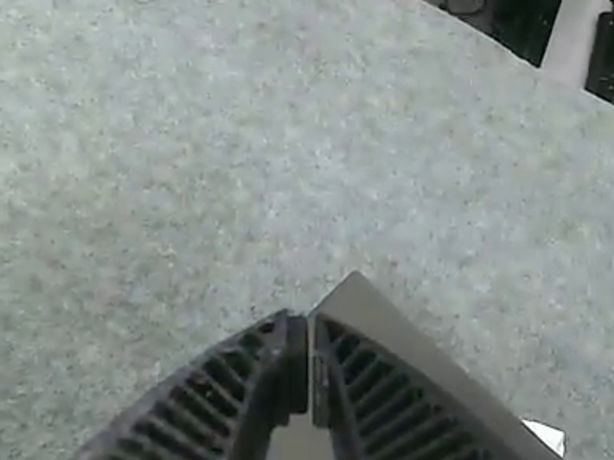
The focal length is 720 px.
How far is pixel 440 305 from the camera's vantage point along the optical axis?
0.376 m

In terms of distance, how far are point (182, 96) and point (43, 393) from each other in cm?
15.7

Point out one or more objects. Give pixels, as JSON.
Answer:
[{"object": "dark grey shirt", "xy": [515, 438]}]

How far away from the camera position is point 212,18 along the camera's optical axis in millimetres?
392

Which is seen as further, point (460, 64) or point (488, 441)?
point (460, 64)

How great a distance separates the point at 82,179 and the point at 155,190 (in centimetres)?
3.4

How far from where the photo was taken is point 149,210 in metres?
0.355

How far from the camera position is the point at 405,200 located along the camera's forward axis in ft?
1.276

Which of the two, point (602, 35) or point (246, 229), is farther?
point (602, 35)

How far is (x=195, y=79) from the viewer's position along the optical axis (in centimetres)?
38.0

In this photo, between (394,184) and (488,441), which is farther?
(394,184)

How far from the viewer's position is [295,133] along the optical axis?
385 millimetres

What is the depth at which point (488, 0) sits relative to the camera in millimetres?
1425

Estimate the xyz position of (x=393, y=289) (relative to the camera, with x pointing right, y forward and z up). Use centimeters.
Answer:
(4.4, 37.2, -3.1)

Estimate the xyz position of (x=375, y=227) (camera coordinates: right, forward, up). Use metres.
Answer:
(0.036, 0.381, 0.001)

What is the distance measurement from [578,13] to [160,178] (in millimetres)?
1132

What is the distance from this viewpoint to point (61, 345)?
0.329 metres

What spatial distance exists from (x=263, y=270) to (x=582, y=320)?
0.589ft
